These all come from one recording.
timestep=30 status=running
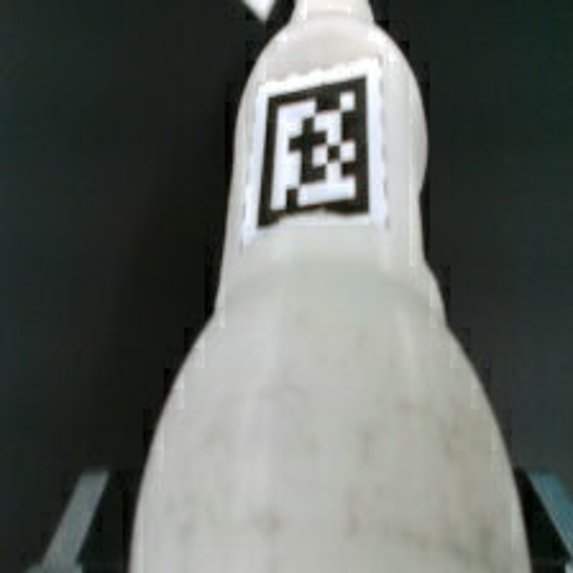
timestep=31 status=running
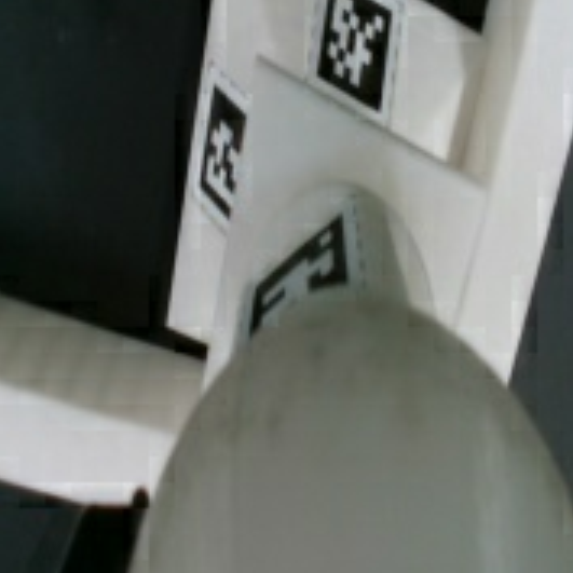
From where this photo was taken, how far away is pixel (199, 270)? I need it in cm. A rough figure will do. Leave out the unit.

17

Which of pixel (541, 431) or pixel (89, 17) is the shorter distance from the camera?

pixel (89, 17)

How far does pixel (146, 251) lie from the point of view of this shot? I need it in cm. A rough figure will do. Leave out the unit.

18

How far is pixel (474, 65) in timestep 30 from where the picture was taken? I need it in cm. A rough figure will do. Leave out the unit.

16

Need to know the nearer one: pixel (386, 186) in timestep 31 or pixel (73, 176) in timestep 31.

pixel (386, 186) in timestep 31

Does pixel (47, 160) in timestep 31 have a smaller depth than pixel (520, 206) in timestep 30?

no

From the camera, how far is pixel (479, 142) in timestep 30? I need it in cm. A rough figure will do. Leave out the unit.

15

